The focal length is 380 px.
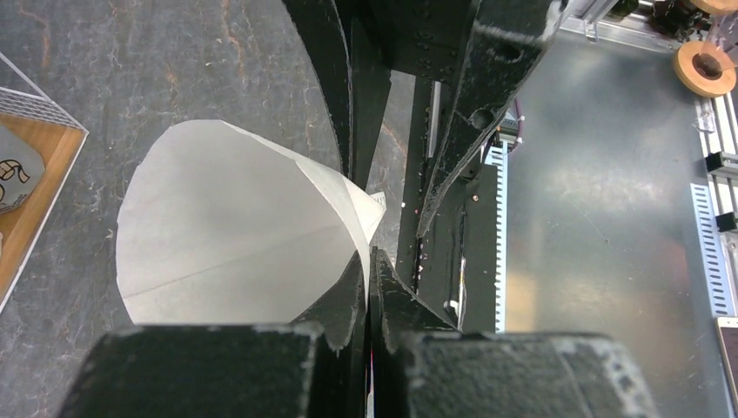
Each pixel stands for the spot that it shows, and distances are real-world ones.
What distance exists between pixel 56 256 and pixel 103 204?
0.264 ft

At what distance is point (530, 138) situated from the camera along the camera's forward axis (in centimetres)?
62.4

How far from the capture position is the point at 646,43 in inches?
29.23

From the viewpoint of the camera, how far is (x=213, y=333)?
0.034 m

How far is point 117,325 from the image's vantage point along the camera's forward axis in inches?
17.46

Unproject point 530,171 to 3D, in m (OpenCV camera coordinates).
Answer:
(0.250, -0.061, 0.603)

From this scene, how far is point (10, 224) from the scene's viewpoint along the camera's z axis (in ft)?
1.472

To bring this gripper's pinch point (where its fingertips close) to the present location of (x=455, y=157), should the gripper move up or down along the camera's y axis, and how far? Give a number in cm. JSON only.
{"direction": "up", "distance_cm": 4.0}

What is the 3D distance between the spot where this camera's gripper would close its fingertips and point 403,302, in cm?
5.9

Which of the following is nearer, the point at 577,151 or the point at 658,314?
the point at 658,314

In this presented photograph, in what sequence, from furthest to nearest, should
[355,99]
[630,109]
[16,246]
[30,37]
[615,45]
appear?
[615,45] > [630,109] > [30,37] > [16,246] > [355,99]

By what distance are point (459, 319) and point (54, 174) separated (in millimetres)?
562

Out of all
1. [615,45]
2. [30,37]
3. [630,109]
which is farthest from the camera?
[615,45]

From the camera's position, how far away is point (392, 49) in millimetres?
164

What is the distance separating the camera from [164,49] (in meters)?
0.570

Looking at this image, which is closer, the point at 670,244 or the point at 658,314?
the point at 658,314

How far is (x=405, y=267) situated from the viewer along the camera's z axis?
0.525m

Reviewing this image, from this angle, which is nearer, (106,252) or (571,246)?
(106,252)

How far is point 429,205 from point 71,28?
0.668 meters

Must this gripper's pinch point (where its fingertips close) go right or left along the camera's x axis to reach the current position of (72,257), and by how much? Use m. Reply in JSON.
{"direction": "left", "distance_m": 0.371}

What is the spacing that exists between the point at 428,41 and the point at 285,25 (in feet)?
1.830

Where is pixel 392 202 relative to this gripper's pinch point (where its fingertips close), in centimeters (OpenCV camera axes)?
(2.7, -2.9, 40.1)

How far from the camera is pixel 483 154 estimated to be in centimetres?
59.4

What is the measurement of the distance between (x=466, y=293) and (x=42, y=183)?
1.871ft

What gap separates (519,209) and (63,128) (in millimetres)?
653

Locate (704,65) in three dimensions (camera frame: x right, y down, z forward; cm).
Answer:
(62.8, -27.5, 71.0)

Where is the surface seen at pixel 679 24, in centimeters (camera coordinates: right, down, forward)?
(61.6, -37.5, 75.4)
